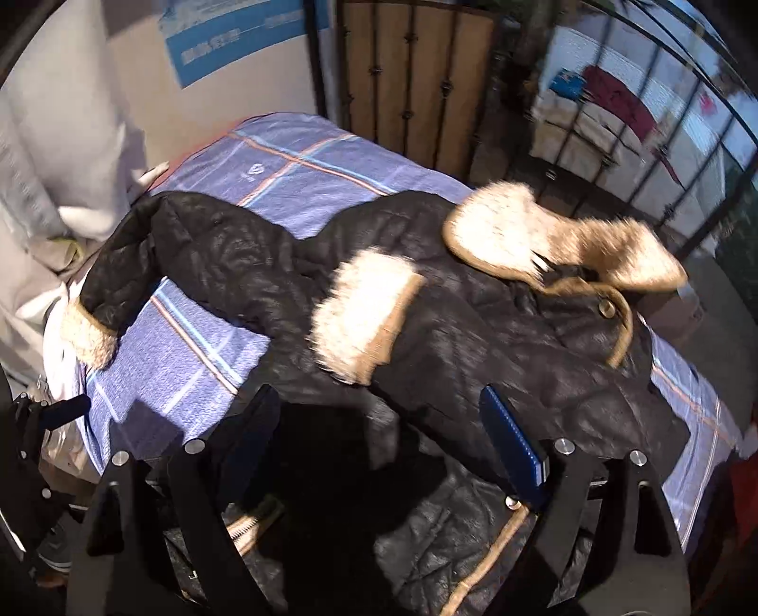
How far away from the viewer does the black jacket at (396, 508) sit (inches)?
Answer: 7.6 inches.
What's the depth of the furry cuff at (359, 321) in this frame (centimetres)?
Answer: 20.2 centimetres.
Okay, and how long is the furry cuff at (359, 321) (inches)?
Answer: 3.9 inches.
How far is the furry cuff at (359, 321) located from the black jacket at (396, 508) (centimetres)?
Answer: 15.3 centimetres.
